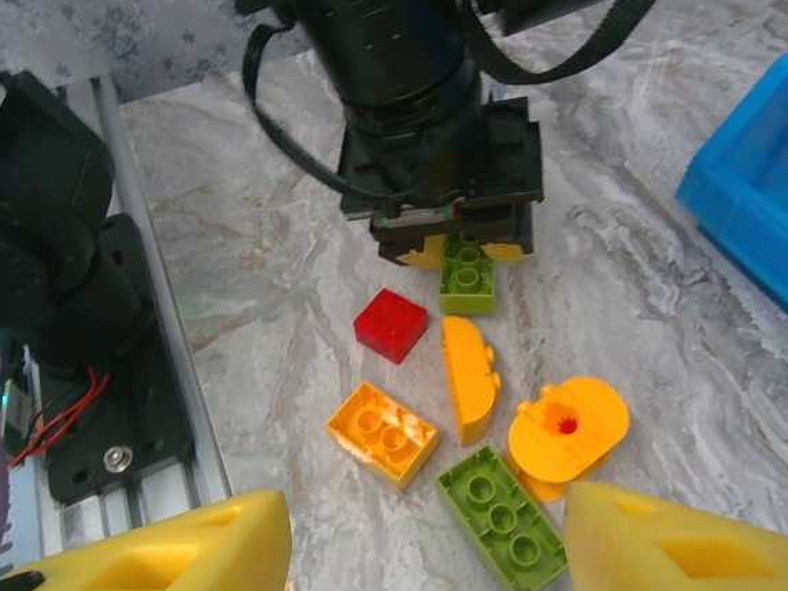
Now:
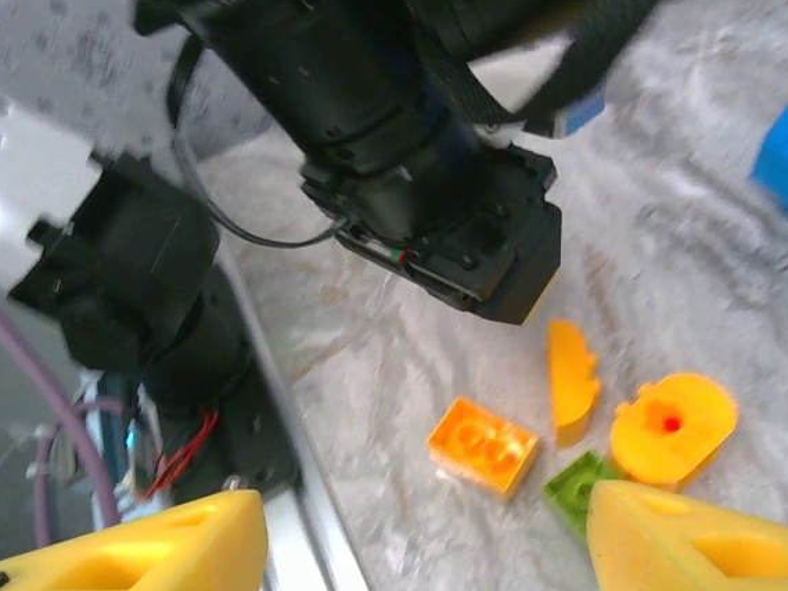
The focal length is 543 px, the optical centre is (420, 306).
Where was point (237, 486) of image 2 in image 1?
[123, 457]
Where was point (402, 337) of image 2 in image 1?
[317, 312]
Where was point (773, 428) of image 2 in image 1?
[662, 436]
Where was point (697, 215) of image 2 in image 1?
[622, 221]
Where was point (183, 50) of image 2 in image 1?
moved
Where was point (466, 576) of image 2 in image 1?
[351, 562]
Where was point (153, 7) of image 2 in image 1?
moved
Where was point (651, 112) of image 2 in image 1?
[593, 113]
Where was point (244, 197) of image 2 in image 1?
[167, 147]
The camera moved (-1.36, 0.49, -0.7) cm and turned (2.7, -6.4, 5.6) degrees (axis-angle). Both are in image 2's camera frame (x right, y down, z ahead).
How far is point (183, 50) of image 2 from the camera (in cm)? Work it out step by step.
Same point in image 1: it moved, so can't triangulate
Depth ~ 17.0 cm
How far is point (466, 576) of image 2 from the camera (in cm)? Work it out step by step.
Same point in image 1: (351, 562)
Lens distortion: small
With the camera's turn undone = (351, 562) rotated by (-2.7, 6.4, -5.6) degrees = (438, 595)
Shift in x = 438 - 466 = -28 px
Pixels from centre = 438 - 420 = 18 px
Depth = (focal length * move right - pixels from centre * move ahead) / shift = (543 * (-1.36) - 18 * (-0.7)) / (-28) = (-738.48 - (-12.6)) / (-28) = -725.88 / (-28) = 25.9 cm
